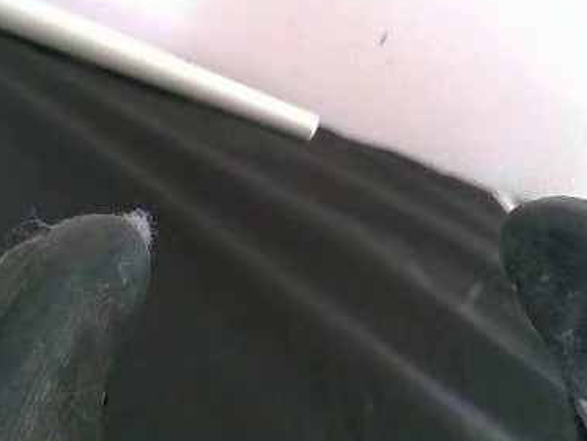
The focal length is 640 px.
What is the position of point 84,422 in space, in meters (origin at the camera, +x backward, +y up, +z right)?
(-0.073, -0.023, -0.024)

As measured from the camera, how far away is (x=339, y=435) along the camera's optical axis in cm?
30.4

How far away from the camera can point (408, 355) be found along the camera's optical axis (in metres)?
0.381

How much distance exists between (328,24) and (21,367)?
0.600 meters

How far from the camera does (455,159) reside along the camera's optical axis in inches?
27.01

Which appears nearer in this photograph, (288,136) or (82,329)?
(82,329)

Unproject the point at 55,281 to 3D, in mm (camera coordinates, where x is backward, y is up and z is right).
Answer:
(-72, -7, -27)

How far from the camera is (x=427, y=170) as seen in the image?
27.02 inches

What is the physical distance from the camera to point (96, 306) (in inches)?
3.02

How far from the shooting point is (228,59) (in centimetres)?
62.2

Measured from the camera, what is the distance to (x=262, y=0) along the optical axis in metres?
0.605

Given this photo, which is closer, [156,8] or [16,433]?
[16,433]

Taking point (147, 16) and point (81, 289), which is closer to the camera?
point (81, 289)

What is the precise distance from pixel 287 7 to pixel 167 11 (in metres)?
0.116

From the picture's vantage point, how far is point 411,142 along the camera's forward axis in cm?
67.4

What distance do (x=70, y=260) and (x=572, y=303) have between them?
0.063 m

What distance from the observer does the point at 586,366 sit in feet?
0.261

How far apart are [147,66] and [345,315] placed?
0.334 meters

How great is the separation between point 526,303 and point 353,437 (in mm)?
231

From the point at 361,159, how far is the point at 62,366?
1.986 feet

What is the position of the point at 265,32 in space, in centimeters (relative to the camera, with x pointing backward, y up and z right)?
(-61.6, 18.5, -2.8)
